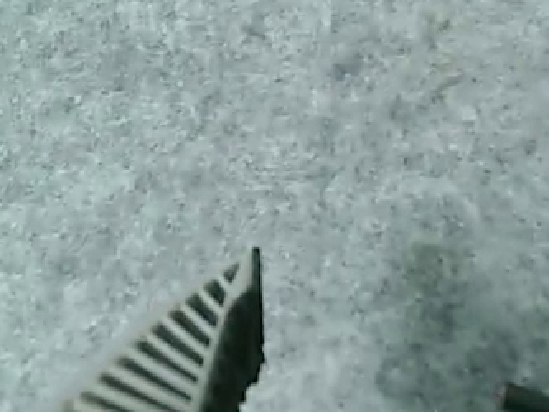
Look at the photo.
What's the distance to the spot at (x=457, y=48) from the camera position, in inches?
5.9 in or so.
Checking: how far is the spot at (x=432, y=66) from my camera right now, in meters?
It's 0.152 m away.
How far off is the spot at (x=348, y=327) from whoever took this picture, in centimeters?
Roughly 14.8 cm.
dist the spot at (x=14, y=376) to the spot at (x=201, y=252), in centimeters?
That's roughly 4.7 cm.
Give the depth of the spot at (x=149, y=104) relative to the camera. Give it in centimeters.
The spot at (x=149, y=104) sits about 16.8 cm away.
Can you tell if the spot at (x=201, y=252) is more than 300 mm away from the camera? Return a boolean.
False
